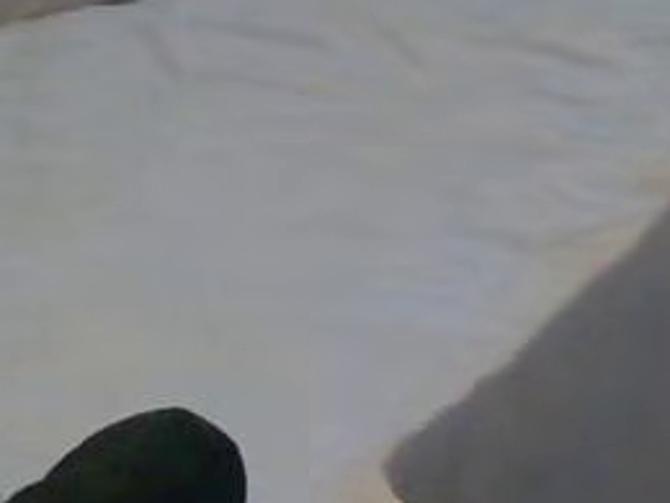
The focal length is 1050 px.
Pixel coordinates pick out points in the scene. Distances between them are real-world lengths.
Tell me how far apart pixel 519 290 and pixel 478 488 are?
227 mm

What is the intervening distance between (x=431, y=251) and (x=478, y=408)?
0.825 ft

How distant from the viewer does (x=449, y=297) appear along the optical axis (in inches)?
20.17

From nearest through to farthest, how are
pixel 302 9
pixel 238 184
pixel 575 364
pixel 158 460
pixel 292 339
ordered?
pixel 158 460 → pixel 575 364 → pixel 292 339 → pixel 238 184 → pixel 302 9

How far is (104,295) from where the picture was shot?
0.58 meters

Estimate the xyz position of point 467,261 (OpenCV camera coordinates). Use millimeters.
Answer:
(68, 6, 537)

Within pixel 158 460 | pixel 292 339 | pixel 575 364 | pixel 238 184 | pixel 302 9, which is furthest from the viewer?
pixel 302 9

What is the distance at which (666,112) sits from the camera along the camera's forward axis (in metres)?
0.64

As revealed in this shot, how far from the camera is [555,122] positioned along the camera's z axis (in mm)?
655

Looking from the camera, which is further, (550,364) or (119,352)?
(119,352)

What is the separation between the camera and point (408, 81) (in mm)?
756

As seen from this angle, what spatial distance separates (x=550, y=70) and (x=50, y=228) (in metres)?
0.34

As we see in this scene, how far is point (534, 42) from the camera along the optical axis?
77.0 cm

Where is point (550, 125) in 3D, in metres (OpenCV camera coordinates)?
(0.134, -0.078, 0.652)

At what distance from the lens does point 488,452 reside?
0.960 ft

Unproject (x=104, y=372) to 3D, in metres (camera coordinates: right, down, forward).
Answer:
(-0.109, 0.059, 0.519)

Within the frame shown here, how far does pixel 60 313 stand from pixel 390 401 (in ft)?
0.69

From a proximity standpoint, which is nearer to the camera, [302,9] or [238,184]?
[238,184]

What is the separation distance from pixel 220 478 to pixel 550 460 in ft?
0.64

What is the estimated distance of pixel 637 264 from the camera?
30.2 cm

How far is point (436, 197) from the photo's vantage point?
60.4 centimetres

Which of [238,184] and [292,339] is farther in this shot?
[238,184]

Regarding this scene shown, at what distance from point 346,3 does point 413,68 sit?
6.06 inches
